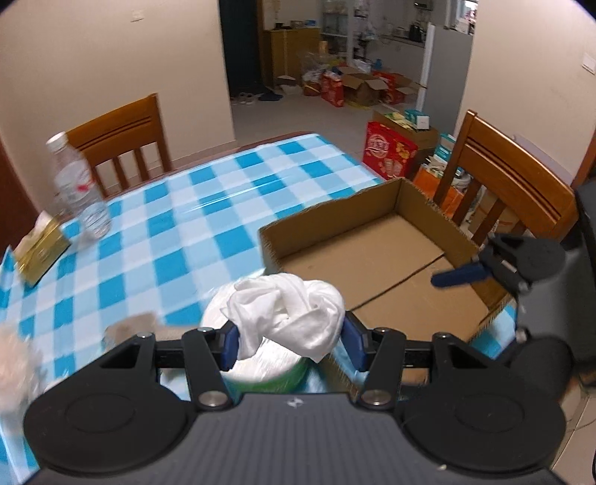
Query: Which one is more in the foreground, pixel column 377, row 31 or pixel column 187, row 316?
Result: Pixel column 187, row 316.
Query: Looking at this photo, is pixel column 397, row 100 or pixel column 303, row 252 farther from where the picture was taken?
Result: Pixel column 397, row 100.
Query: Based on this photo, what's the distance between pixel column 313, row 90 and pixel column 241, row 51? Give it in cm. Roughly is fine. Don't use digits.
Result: One hundred fourteen centimetres.
